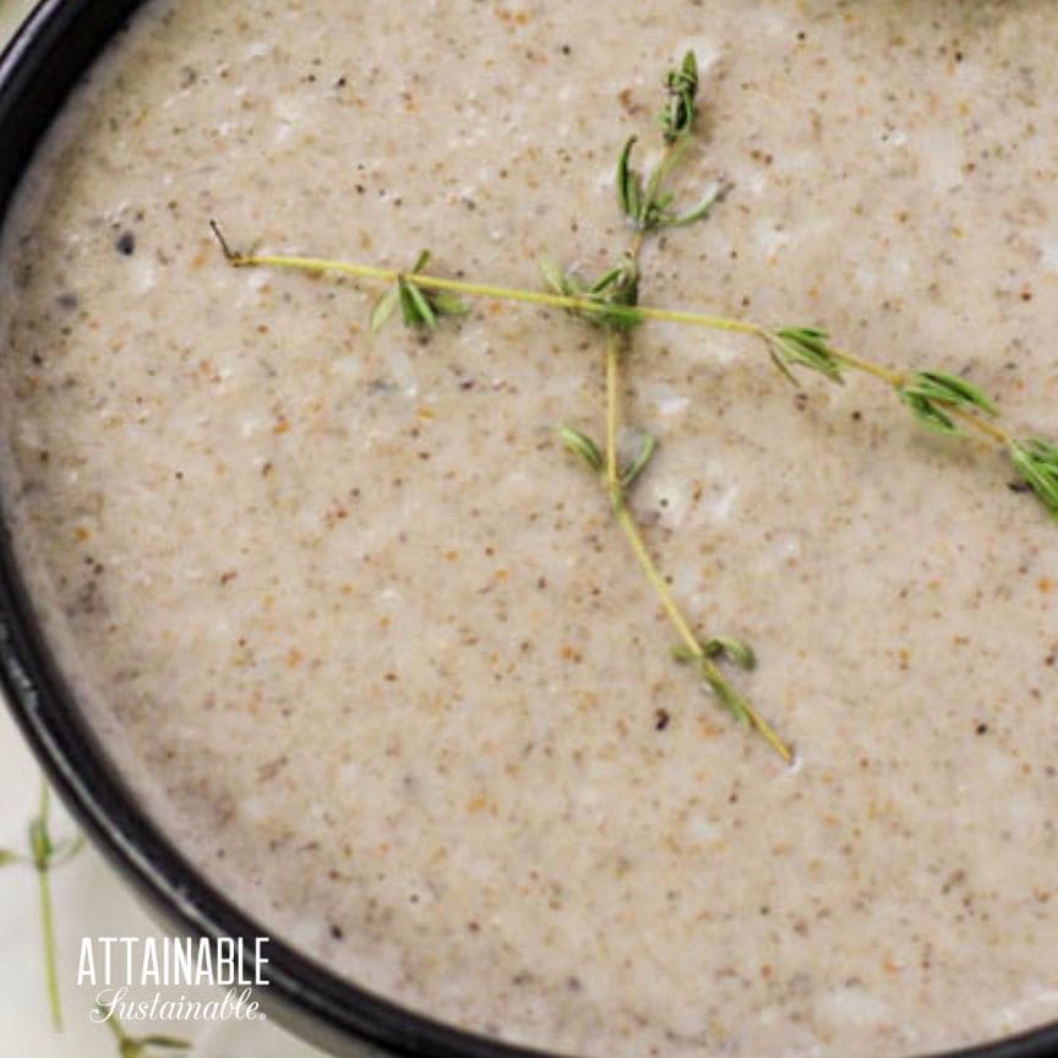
distance from camera to the thyme stem at (x=47, y=910) (inches)? Return JSON.

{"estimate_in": 13.6}

